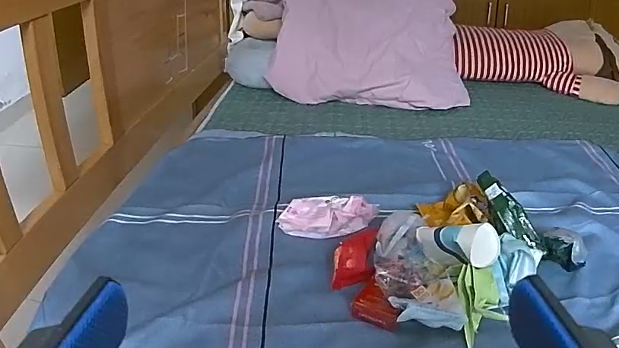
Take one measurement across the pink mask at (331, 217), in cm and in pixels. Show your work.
Actual span: about 14.3 cm
Edges: (276, 220), (377, 216)
Span in the image = sqrt((377 - 276)^2 + (220 - 216)^2) = 101 px
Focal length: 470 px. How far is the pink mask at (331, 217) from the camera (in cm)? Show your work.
Distance = focal length * actual span / span in the image = 470 * 14.3 / 101 = 66.5 cm
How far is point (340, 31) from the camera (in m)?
1.146
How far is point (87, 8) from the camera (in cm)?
58.6
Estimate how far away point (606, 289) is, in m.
0.523
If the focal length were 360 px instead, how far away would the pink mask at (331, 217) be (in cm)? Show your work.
Distance = focal length * actual span / span in the image = 360 * 14.3 / 101 = 51.0 cm
